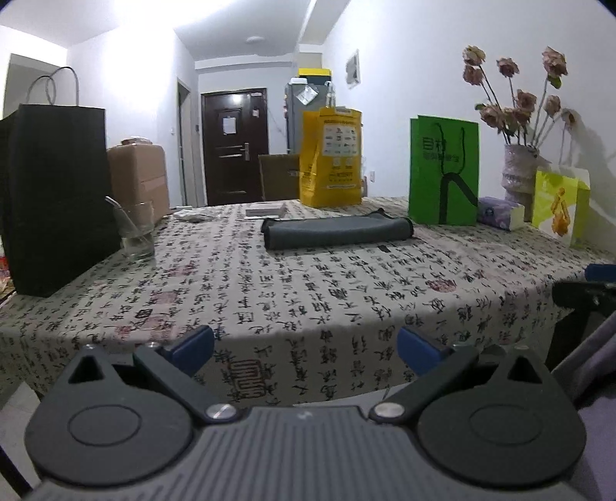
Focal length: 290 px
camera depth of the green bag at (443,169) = 62.1 centimeters
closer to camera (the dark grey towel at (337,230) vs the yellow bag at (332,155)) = the dark grey towel
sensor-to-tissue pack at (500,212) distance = 61.5 centimeters
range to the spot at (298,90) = 302.5 centimeters
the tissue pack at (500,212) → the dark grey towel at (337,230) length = 45.8 centimeters
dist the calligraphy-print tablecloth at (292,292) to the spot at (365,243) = 22.8 centimeters
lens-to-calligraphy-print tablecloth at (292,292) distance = 36.0 centimeters
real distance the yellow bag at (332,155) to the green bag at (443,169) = 33.1 centimeters
